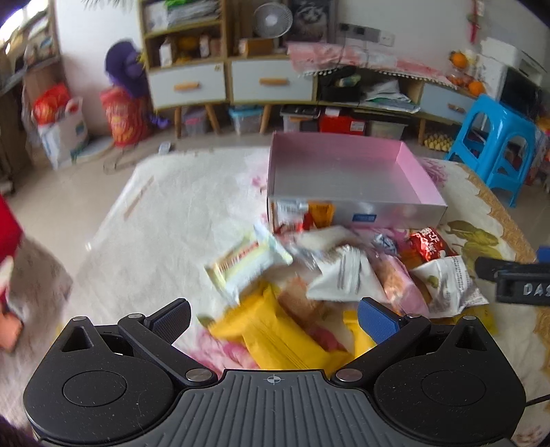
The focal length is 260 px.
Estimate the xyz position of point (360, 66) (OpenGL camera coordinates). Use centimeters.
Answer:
(37.8, 76.6, -91.1)

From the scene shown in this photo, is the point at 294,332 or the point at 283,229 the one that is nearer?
the point at 294,332

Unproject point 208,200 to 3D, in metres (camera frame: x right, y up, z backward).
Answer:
(-0.101, 0.057, -0.376)

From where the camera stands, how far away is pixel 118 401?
4.3cm

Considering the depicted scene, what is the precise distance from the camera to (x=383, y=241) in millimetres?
269

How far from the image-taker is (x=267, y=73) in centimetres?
94.9

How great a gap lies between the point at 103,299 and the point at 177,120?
1.15 meters

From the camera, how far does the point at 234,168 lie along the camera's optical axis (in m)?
0.43

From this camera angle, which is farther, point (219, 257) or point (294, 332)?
point (219, 257)

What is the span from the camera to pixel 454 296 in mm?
203

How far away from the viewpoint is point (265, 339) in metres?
0.19

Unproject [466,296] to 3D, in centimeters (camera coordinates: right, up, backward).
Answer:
(19.0, -5.8, -19.9)

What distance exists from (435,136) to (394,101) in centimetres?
42.0

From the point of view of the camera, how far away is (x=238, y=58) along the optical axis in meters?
0.89

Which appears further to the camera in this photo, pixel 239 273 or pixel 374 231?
pixel 374 231

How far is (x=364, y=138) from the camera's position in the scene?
1.408 feet

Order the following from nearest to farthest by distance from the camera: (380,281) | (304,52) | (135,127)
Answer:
(380,281) → (304,52) → (135,127)

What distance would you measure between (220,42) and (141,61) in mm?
391

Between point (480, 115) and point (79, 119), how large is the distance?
2.32 meters

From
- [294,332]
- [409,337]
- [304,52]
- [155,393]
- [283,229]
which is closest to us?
[155,393]

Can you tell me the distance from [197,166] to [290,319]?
0.34 m

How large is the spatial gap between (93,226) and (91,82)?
3.447 ft

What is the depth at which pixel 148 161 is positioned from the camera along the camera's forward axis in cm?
46.4
